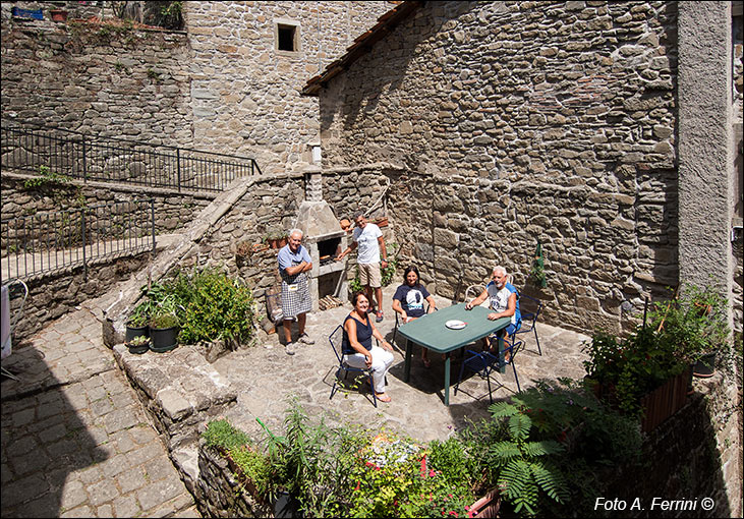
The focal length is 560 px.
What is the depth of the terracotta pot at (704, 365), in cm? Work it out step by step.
Edge pixels: (704, 354), (704, 378)
True span ≈ 29.1 cm
Span in pixels = 378 − 354 = 24 px
Depth = focal length × true span / span in pixels = 560 × 29.1 / 24 = 679.0 cm
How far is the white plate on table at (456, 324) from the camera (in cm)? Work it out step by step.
Edge pixels: (445, 324), (466, 324)
True span ≈ 26.5 cm
Span in pixels = 466 − 445 = 21 px
Depth = focal length × true span / span in pixels = 560 × 26.5 / 21 = 706.7 cm
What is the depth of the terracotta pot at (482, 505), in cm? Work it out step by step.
Edge pixels: (470, 513), (500, 491)
True span ≈ 31.2 cm
Span in pixels = √((500 − 470)² + (513 − 491)²) = 37 px
Depth = focal length × true span / span in pixels = 560 × 31.2 / 37 = 472.2 cm
